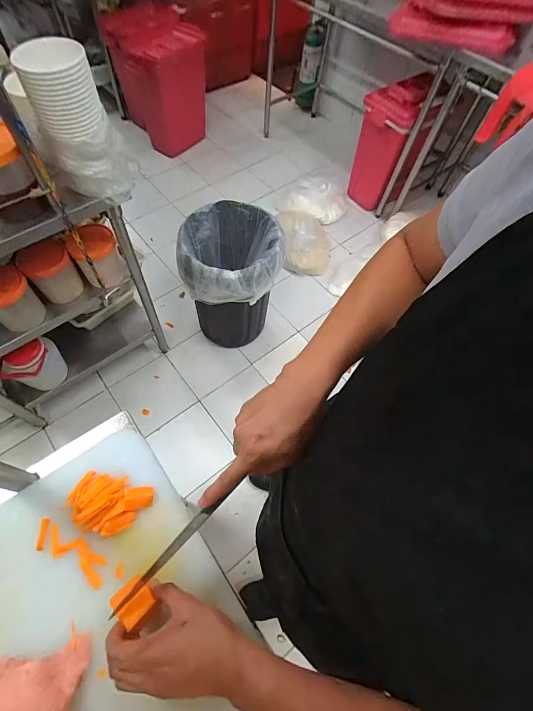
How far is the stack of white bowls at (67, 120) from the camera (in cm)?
78.2
